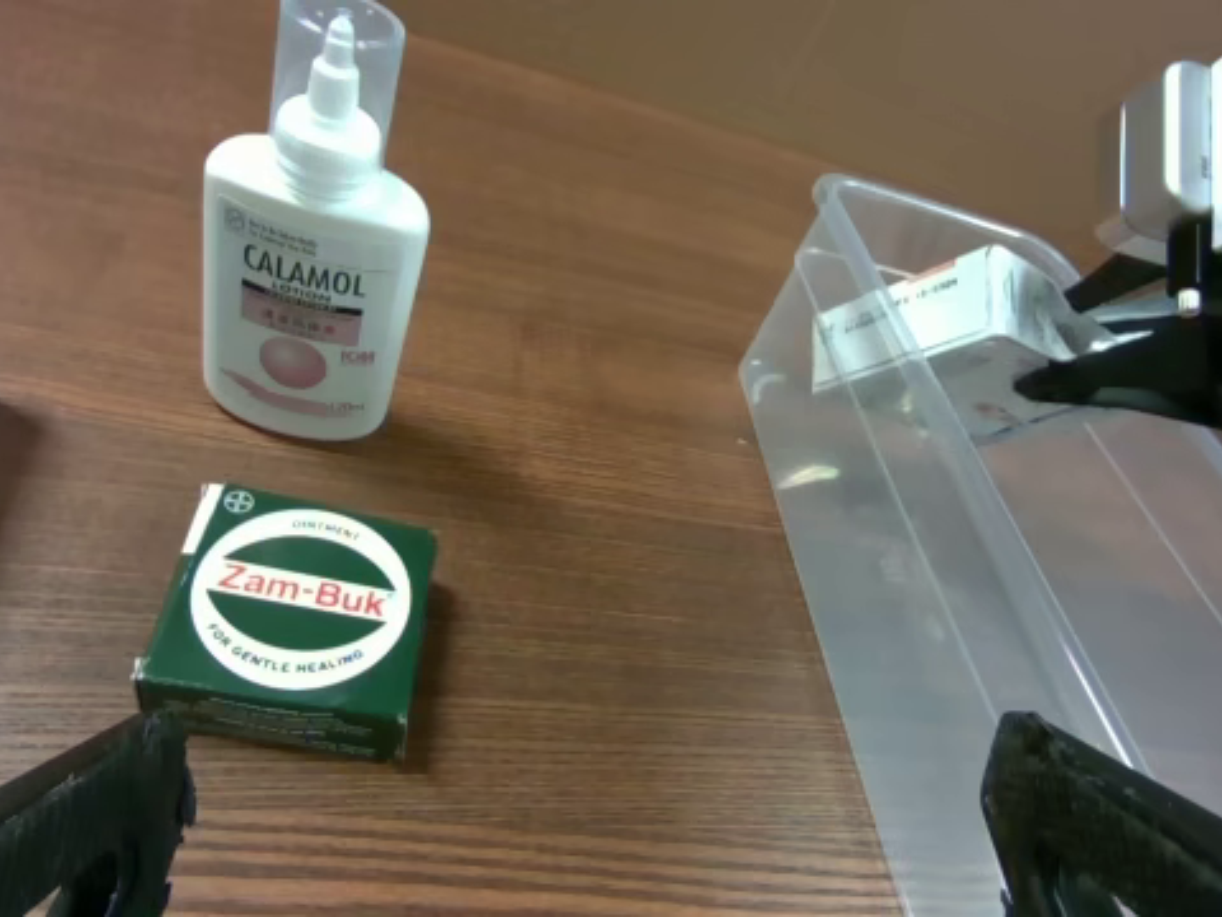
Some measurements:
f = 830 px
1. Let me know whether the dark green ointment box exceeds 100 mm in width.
no
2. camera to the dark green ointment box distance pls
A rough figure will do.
205 mm
